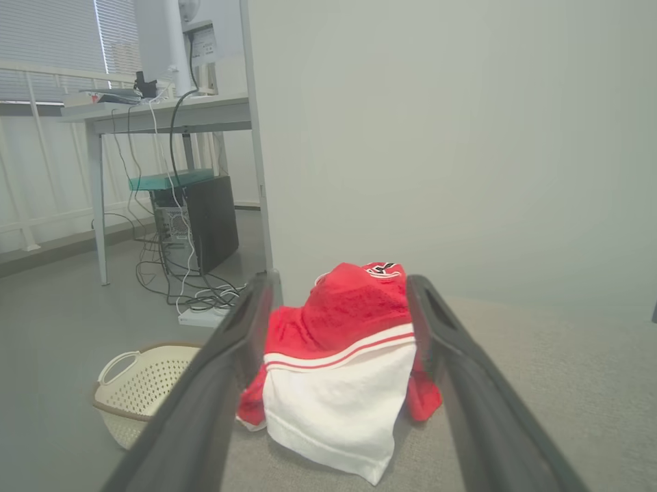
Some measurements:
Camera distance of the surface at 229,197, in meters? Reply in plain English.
The surface at 229,197 lies at roughly 1.968 m from the camera.
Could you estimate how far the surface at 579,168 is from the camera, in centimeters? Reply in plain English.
The surface at 579,168 lies at roughly 63.0 cm from the camera.
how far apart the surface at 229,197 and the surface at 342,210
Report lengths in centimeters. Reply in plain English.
Measured point to point, the surface at 229,197 and the surface at 342,210 are 125.2 cm apart.
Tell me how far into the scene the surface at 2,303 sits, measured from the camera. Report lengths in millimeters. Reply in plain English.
The surface at 2,303 has a depth from the camera of 1520 mm.
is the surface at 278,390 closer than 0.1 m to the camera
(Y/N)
N
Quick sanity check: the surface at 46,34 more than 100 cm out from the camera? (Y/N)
Y
